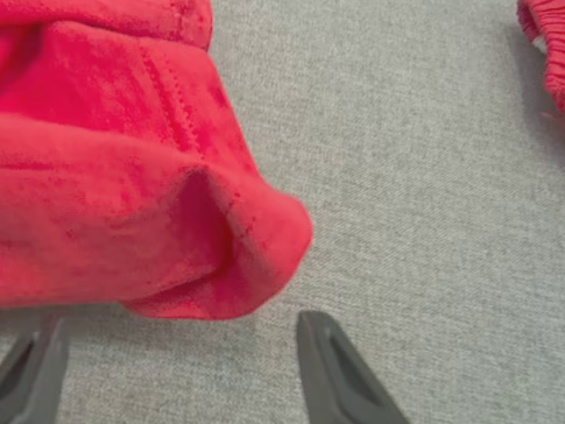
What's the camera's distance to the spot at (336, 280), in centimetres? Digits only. 17.5
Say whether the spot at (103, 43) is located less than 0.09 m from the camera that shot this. no
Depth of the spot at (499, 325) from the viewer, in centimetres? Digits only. 18.6
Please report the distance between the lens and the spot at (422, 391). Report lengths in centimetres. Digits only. 16.4
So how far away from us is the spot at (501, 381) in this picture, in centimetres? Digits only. 17.5
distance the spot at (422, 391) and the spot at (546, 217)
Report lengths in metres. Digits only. 0.088
